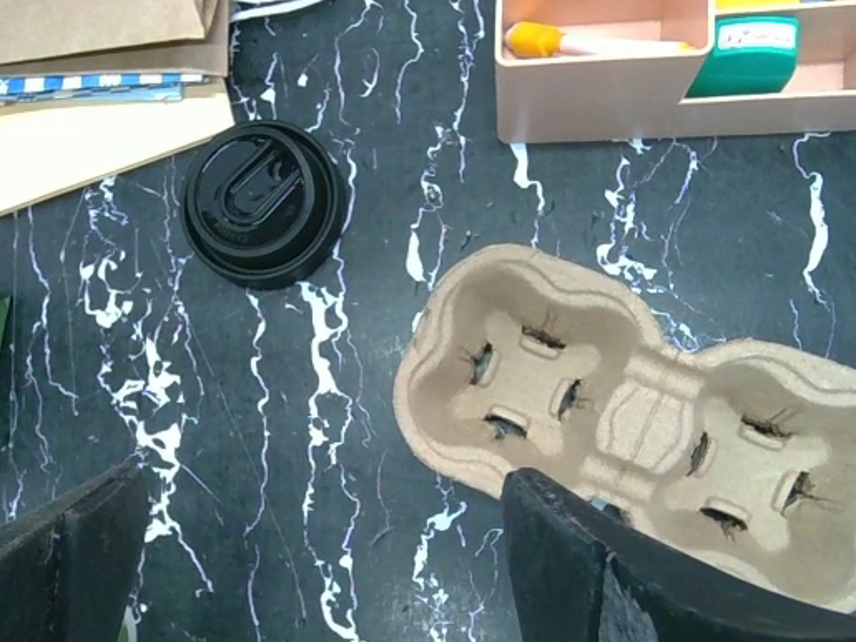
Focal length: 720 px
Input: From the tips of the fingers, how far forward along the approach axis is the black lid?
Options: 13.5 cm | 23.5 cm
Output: 23.5 cm
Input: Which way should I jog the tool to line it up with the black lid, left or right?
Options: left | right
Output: left
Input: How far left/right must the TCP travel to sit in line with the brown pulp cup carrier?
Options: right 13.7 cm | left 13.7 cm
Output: right 13.7 cm
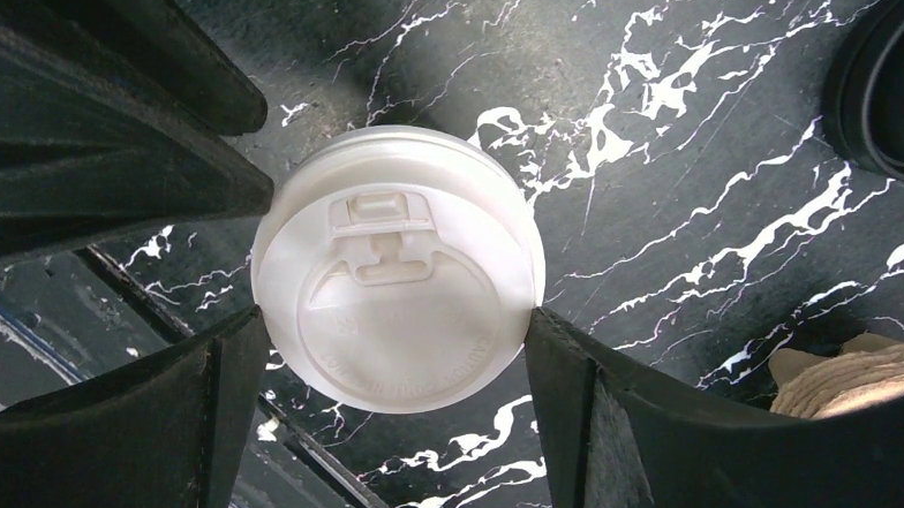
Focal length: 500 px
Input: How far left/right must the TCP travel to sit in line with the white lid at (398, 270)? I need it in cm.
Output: right 0.2 cm
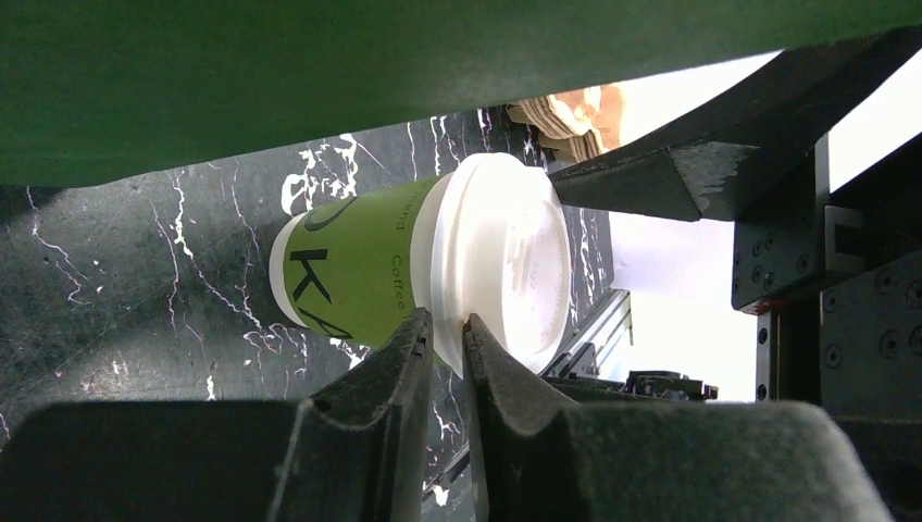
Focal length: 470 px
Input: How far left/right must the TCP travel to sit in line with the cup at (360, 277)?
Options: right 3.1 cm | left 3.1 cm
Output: left 3.1 cm
